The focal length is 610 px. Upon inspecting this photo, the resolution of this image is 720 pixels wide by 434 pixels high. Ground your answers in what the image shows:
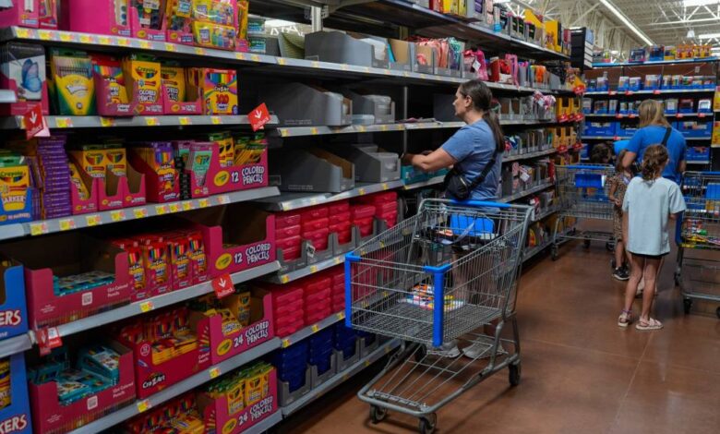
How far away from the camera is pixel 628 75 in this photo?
496 inches

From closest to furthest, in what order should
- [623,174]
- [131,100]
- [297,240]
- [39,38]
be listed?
[39,38] < [131,100] < [297,240] < [623,174]

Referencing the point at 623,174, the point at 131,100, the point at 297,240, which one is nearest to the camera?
the point at 131,100

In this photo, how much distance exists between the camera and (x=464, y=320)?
3361mm

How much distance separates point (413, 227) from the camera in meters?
4.04

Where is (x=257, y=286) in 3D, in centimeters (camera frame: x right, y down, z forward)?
(-56, 38, 332)

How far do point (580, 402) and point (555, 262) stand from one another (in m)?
3.76

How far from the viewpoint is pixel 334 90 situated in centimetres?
400

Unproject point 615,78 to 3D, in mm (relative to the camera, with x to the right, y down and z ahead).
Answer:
(5316, -2874, 12750)

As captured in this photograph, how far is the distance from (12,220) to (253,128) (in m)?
1.18

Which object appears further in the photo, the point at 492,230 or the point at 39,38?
the point at 492,230

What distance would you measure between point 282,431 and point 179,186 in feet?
5.13

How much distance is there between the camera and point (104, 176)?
241 cm

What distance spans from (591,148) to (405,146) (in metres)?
9.25

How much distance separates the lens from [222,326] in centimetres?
295

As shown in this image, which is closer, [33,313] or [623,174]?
[33,313]

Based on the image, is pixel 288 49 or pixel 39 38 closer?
pixel 39 38

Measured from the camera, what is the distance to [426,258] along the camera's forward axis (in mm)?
3975

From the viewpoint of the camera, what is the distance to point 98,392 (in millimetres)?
2400

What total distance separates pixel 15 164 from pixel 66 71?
389 mm

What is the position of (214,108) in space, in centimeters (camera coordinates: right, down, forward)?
(-66, -49, 278)

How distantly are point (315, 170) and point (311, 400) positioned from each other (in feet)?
4.35

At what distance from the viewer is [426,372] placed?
153 inches
